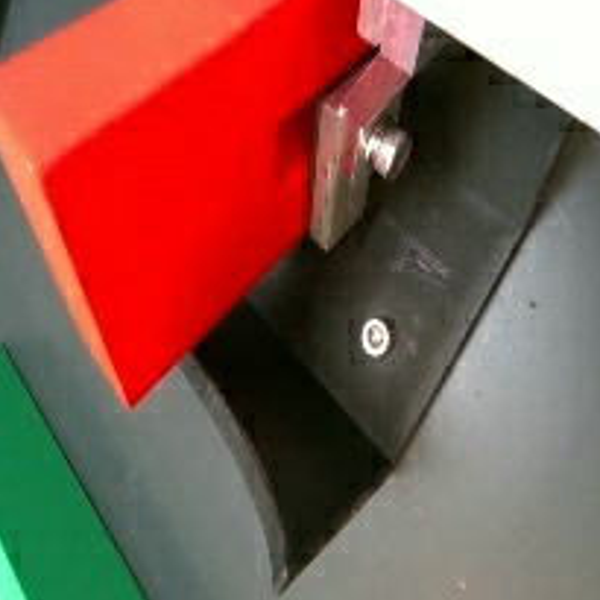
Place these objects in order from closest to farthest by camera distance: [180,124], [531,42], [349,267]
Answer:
[531,42], [180,124], [349,267]

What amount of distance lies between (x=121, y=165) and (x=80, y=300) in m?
0.026

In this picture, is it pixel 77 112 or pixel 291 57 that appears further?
pixel 291 57

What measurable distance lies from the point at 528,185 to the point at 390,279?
0.047 meters

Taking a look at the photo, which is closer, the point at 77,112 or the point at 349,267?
the point at 77,112

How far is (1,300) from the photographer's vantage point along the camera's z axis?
298mm

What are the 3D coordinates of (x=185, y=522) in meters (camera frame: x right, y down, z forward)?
(-0.054, 0.079, 0.217)

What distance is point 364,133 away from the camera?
0.117 meters

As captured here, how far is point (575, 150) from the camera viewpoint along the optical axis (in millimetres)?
139

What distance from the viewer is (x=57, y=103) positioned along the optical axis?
81mm

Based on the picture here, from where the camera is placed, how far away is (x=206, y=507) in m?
0.210

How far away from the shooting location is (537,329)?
14.4cm

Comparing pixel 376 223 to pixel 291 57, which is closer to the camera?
pixel 291 57

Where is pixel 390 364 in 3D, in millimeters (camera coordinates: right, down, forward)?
(30, 16, 158)

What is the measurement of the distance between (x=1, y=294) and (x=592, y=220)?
331mm

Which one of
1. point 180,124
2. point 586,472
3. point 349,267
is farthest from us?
point 349,267

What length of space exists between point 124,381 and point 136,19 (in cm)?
6.3

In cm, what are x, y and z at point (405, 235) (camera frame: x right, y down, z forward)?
(3.5, -1.6, 15.6)

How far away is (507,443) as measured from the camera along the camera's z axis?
149 millimetres

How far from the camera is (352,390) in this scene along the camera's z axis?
165 millimetres

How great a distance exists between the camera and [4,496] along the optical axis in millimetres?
225

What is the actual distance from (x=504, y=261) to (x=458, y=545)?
72mm

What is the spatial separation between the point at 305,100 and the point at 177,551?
0.578ft
